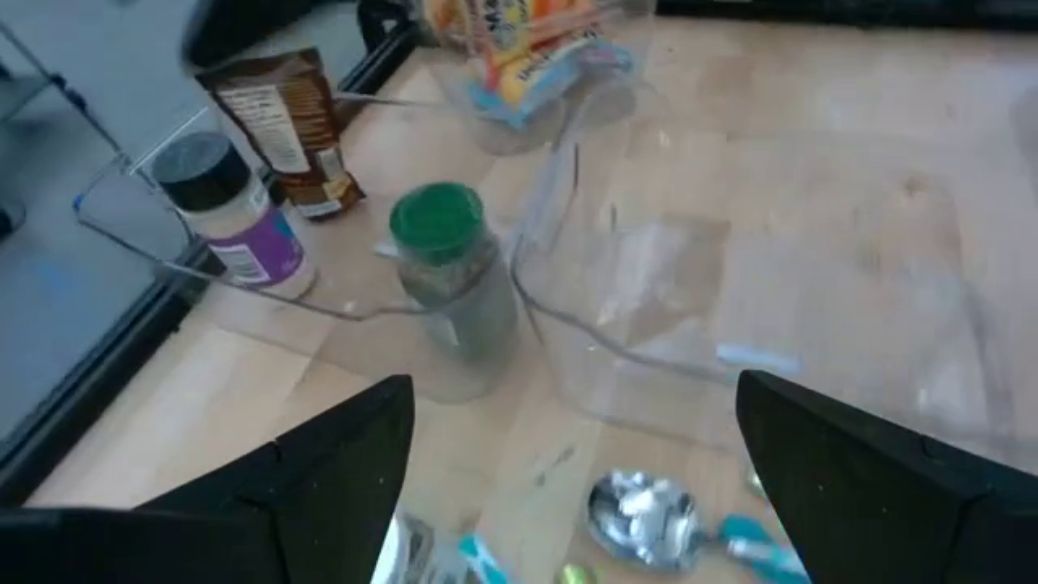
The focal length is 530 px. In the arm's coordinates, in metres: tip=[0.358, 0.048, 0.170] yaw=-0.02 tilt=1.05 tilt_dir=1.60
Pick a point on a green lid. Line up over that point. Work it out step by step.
Green lid: pixel (438, 213)
Going straight down, the gripper lands at: (578, 579)
Offset right in the image ≈ -0.055 m
Offset up in the image ≈ 0.129 m
Image right, in the arm's axes = (cos(yaw), sin(yaw)) = (cos(-0.02), sin(-0.02)) = (1.000, -0.020)
Image up, in the arm's axes = (-sin(yaw), cos(yaw)) = (0.020, 1.000)
Move = offset right * image right + offset up * image up = -0.055 * (1.000, -0.020) + 0.129 * (0.020, 1.000) = (-0.052, 0.130) m
Target = tip + move = (0.358, 0.048) + (-0.052, 0.130) = (0.306, 0.178) m
Length of the move = sqrt((-0.052)^2 + 0.130^2) = 0.140 m
Lined up before moving (within 0.02 m)? 0.140 >= 0.02, so no
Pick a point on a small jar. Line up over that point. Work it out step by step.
Small jar: pixel (203, 176)
Going straight down, the gripper lands at: (578, 579)
Offset right in the image ≈ -0.190 m
Offset up in the image ≈ 0.175 m
Image right, in the arm's axes = (cos(yaw), sin(yaw)) = (cos(-0.02), sin(-0.02)) = (1.000, -0.020)
Image up, in the arm's axes = (-sin(yaw), cos(yaw)) = (0.020, 1.000)
Move = offset right * image right + offset up * image up = -0.190 * (1.000, -0.020) + 0.175 * (0.020, 1.000) = (-0.186, 0.179) m
Target = tip + move = (0.358, 0.048) + (-0.186, 0.179) = (0.172, 0.227) m
Length of the move = sqrt((-0.186)^2 + 0.179^2) = 0.258 m
Lined up before moving (within 0.02 m)? 0.258 >= 0.02, so no
